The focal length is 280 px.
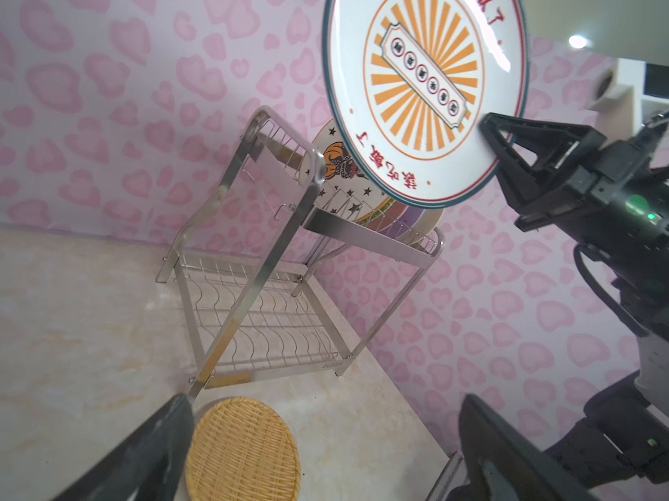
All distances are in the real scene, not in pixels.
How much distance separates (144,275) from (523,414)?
931 mm

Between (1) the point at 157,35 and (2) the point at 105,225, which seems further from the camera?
(2) the point at 105,225

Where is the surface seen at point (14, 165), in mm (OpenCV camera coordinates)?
(-541, -136, 451)

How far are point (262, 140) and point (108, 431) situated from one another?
42.7 cm

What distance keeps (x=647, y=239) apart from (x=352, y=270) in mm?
849

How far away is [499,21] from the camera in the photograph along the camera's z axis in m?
0.243

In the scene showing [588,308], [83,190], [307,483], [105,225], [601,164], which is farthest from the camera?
[588,308]

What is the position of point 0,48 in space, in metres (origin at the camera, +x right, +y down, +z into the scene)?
(-0.472, -0.268, 0.375)

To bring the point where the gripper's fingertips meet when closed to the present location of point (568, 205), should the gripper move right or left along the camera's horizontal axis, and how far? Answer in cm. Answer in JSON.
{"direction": "right", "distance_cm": 18.0}

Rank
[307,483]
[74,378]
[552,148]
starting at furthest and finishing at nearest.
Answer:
[307,483] → [74,378] → [552,148]

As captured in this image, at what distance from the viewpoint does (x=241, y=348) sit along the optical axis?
579 mm

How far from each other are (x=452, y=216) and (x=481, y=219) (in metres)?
0.079

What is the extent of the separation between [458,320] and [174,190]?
0.815 metres

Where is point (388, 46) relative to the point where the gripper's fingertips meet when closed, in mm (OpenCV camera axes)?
(43, -193, 115)

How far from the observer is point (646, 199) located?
0.718ft

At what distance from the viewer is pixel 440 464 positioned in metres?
0.685

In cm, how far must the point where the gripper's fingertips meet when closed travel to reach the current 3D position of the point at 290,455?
44.7

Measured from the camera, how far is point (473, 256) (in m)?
0.812

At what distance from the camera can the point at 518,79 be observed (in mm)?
255

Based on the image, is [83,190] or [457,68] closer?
[457,68]

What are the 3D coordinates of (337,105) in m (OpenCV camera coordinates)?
(0.001, -0.090, 0.186)

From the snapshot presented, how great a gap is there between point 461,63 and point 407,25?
0.061m

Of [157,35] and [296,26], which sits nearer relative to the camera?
[157,35]

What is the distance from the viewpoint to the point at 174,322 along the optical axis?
1.741 feet

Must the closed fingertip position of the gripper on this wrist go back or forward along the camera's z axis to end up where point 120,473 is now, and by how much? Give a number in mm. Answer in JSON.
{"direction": "back", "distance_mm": 33}

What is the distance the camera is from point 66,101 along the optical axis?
0.447m

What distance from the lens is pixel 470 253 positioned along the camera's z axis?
819 mm
